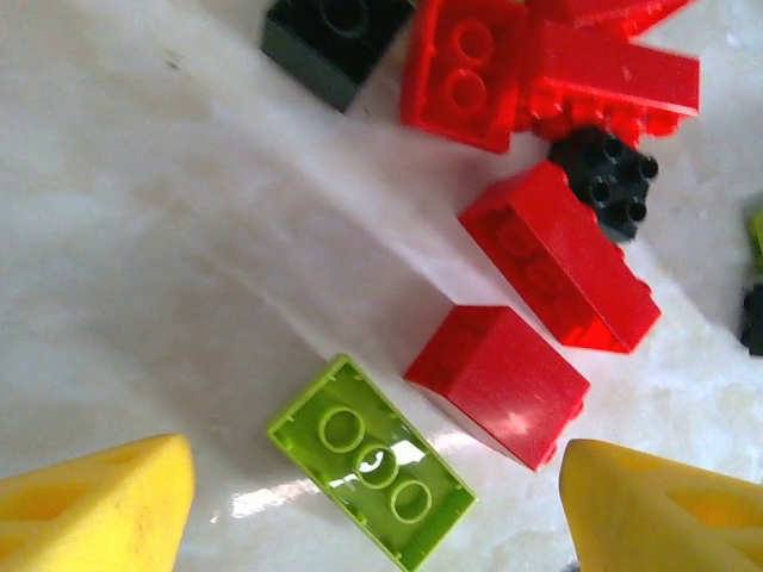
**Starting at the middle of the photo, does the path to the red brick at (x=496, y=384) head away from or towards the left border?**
away from

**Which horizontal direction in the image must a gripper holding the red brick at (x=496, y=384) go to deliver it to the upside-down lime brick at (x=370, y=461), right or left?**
left

